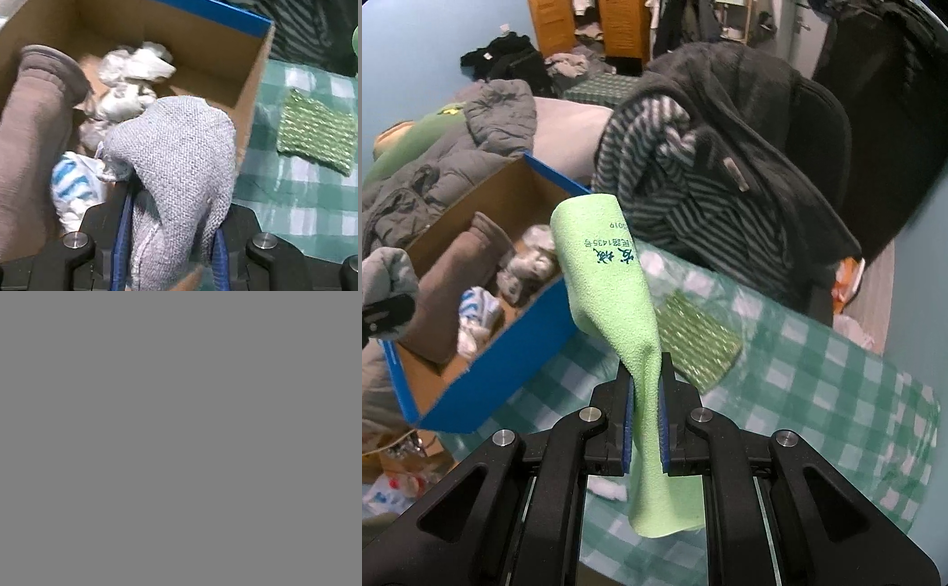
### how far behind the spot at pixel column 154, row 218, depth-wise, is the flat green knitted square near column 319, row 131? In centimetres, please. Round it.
By about 25 cm.

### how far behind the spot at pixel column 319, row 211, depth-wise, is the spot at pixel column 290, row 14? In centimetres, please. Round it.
By about 20 cm.

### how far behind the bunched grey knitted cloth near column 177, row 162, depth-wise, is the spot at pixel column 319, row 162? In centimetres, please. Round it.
By about 26 cm.

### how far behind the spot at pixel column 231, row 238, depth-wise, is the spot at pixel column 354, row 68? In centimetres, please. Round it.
By about 44 cm.

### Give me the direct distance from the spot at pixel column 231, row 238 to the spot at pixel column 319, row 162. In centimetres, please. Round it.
Roughly 30 cm in a straight line.

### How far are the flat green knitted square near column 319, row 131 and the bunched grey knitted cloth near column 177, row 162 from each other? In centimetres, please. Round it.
That's roughly 31 cm.

